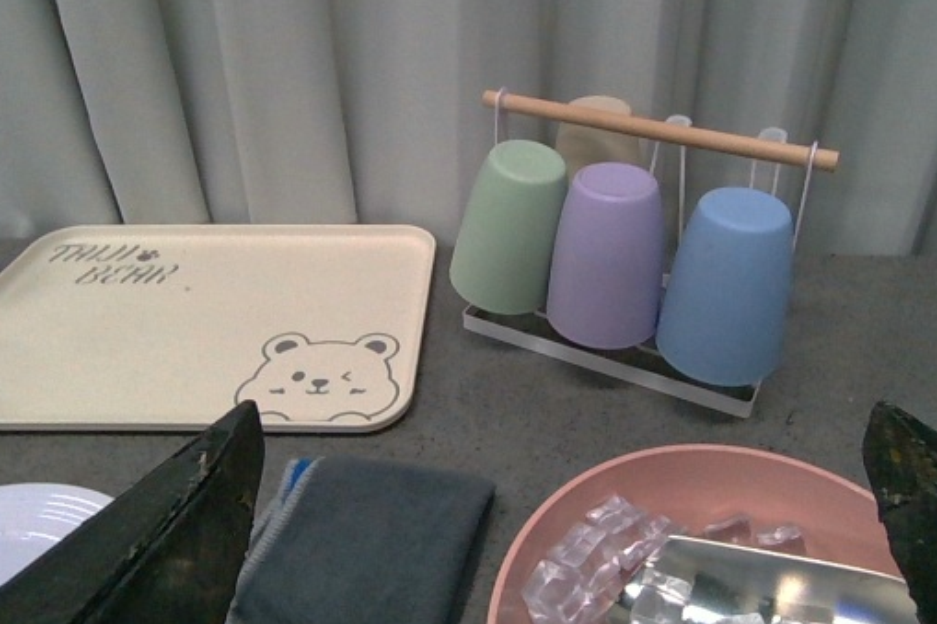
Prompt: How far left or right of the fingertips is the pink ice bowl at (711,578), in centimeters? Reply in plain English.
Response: The lateral move that lines the hand up with the pink ice bowl at (711,578) is 8.7cm to the right.

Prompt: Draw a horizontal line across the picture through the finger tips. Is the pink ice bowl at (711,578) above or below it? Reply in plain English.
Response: In the picture, the pink ice bowl at (711,578) is below the finger tips.

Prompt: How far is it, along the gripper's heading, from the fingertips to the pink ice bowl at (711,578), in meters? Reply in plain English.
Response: In the pointing direction, the distance still to close between the jaws and the pink ice bowl at (711,578) is 0.126m.

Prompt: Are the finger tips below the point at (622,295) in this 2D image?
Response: Yes.

